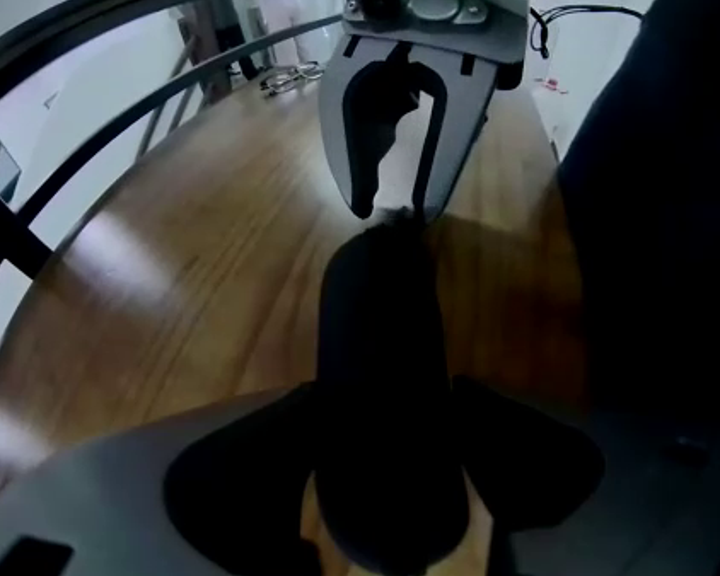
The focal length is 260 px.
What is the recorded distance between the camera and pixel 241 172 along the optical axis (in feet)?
0.861

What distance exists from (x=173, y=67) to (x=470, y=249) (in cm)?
246.5

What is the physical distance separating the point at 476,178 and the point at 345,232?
150 millimetres

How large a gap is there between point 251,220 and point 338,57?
15.5 centimetres

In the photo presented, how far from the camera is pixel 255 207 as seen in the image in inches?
9.09

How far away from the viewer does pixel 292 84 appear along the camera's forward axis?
1.330 ft

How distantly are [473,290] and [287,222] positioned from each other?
0.533 ft

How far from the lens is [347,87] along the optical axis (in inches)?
4.78

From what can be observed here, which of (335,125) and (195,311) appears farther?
(195,311)

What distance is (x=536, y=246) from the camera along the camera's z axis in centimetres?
18.7

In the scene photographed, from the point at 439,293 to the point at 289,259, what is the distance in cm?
11.6

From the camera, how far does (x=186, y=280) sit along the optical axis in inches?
7.64

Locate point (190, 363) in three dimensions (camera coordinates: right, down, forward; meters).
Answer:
(-0.116, 0.054, 0.161)

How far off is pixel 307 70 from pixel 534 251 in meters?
0.558

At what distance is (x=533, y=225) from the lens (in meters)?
0.198

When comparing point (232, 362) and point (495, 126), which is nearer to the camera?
point (232, 362)

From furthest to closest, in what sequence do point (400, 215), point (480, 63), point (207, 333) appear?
point (400, 215), point (207, 333), point (480, 63)

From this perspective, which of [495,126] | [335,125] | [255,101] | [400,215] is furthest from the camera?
[255,101]

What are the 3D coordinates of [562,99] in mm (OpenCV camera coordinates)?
(1152, -1054, 979)

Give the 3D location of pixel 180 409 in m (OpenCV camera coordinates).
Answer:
(-0.117, 0.082, 0.146)

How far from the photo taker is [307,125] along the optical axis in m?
0.310

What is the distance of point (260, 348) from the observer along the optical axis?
164 millimetres
